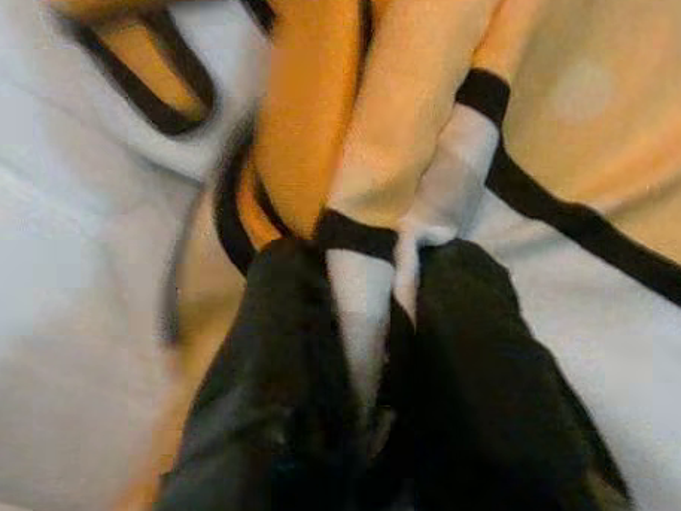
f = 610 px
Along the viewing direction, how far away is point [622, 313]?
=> 109mm
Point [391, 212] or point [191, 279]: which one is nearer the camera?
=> point [391, 212]
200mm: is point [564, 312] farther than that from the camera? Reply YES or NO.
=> NO
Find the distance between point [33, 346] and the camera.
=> 130mm
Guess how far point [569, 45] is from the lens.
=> 102mm
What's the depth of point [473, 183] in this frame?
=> 87mm
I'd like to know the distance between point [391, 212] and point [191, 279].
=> 60mm
